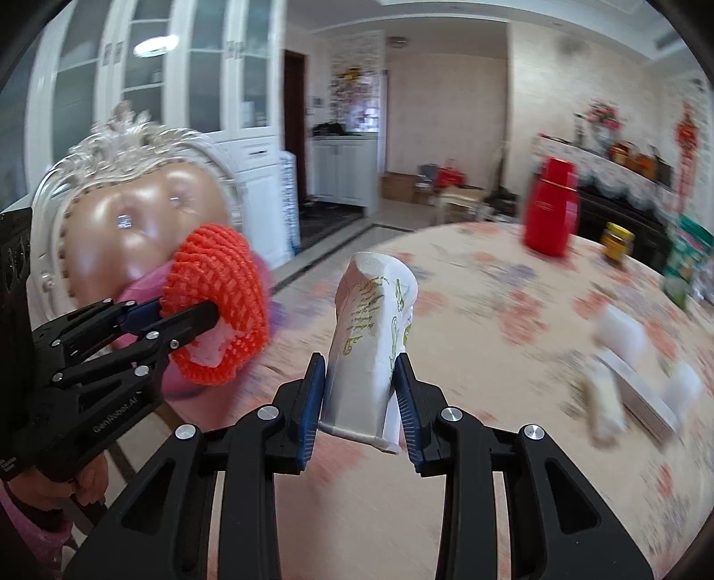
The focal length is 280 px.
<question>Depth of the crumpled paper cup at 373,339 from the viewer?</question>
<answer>108 mm</answer>
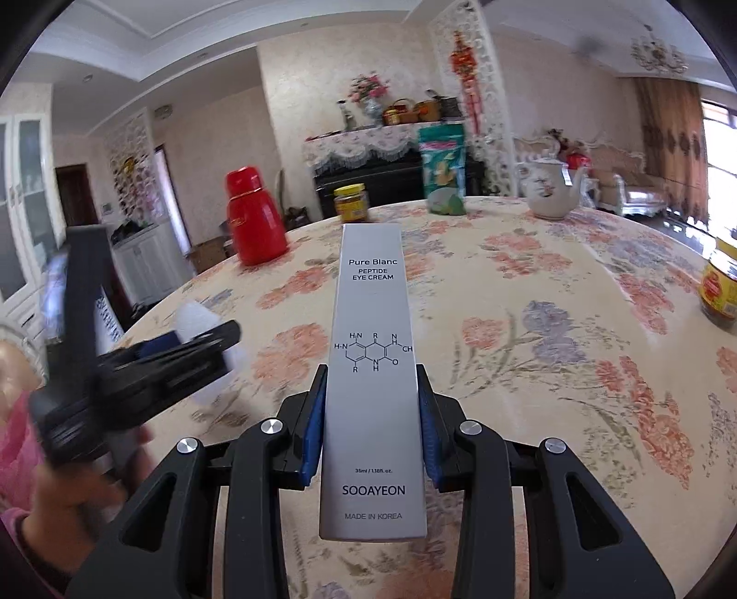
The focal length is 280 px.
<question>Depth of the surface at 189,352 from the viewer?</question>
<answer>133 mm</answer>
